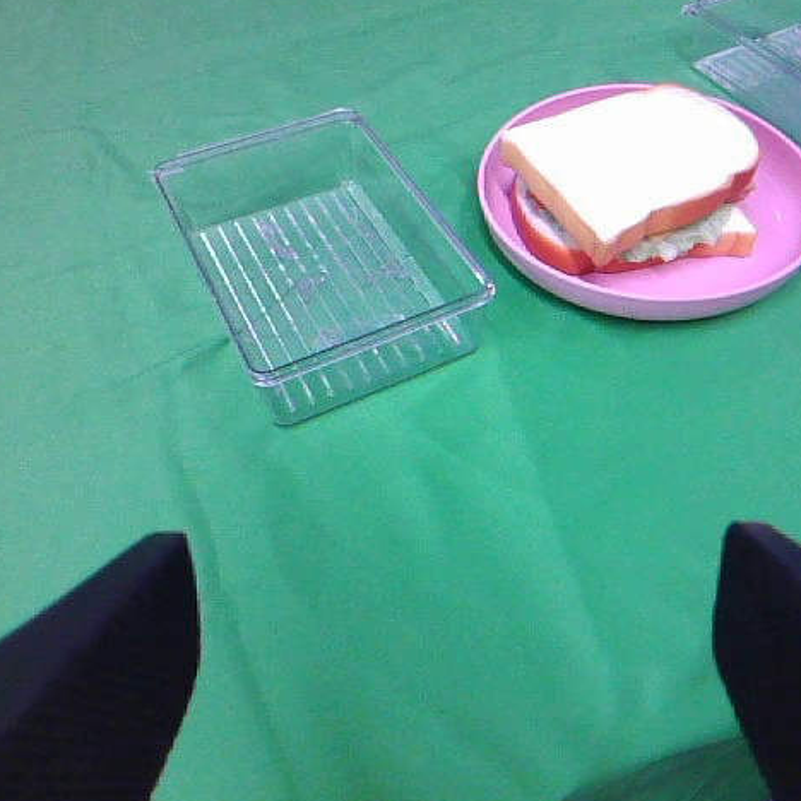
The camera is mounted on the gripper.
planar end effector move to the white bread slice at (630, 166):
Right 11.0 centimeters / up 0.4 centimeters
